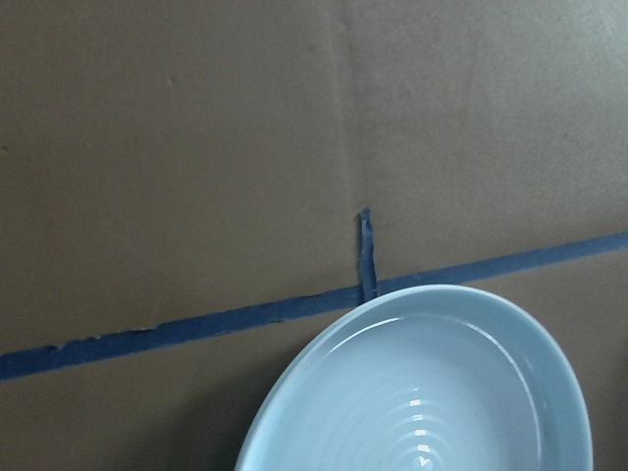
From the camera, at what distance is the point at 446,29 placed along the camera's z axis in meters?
0.240

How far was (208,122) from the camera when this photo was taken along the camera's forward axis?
0.199 metres

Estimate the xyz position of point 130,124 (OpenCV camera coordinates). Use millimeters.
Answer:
(-75, -49, 189)

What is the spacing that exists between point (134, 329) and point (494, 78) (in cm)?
21.9

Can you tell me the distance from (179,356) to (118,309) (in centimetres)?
3.1

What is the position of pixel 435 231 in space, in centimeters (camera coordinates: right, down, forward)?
(6.1, -0.7, 23.3)

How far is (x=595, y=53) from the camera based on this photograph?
275 mm

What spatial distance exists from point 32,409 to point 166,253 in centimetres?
7.6

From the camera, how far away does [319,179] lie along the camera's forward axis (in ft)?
0.702

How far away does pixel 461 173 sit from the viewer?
240 mm

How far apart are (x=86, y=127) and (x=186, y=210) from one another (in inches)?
1.98

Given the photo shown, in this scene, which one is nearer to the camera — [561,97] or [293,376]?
[293,376]

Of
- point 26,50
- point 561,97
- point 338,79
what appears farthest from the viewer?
point 561,97

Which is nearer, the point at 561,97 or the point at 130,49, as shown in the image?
the point at 130,49

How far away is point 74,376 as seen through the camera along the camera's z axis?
0.178 meters

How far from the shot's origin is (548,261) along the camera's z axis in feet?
0.839

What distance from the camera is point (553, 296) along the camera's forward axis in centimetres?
25.6

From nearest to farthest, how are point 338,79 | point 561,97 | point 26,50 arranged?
point 26,50
point 338,79
point 561,97

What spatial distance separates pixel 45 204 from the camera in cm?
17.8

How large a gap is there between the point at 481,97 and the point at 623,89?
0.109 metres

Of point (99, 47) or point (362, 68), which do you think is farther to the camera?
point (362, 68)

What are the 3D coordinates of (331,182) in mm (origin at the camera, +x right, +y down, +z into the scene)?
(8, -29, 216)

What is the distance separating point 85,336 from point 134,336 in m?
0.018
